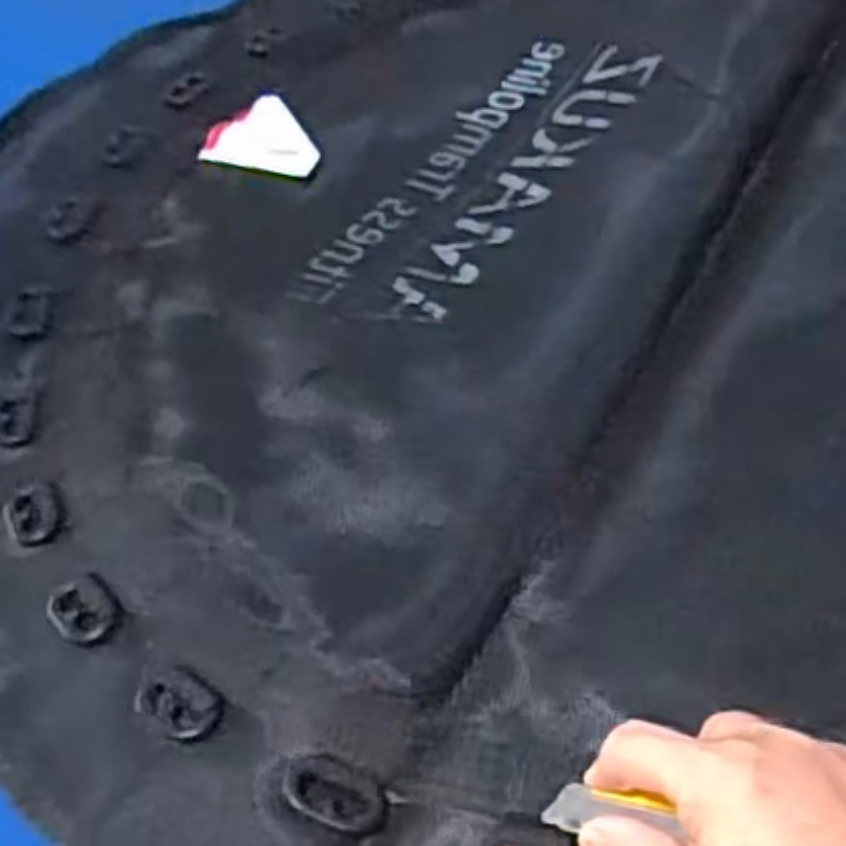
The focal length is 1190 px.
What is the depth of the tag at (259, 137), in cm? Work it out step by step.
Edge pixels: (204, 137), (320, 159)
Real size ~ 8.1 cm
Size in the image = sqrt((320 - 204)**2 + (159 - 137)**2) = 118 px
Distance from the camera = focal length * real size / size in the image = 1190 * 8.1 / 118 = 81.7 cm
